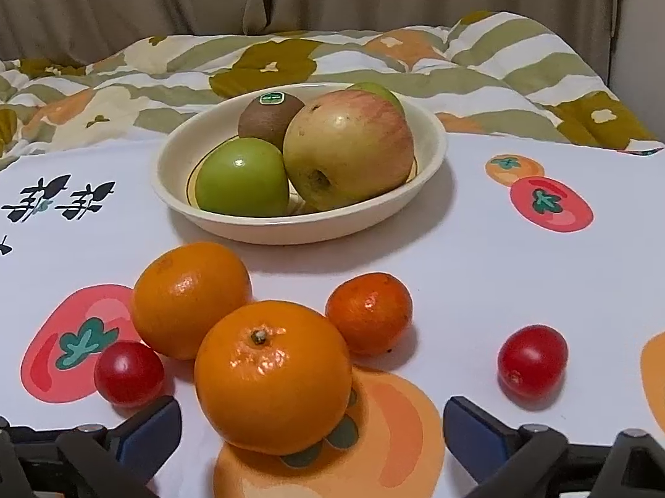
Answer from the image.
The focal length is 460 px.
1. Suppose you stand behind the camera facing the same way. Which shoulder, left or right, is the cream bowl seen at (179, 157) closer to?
left
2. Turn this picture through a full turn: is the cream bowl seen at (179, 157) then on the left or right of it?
left
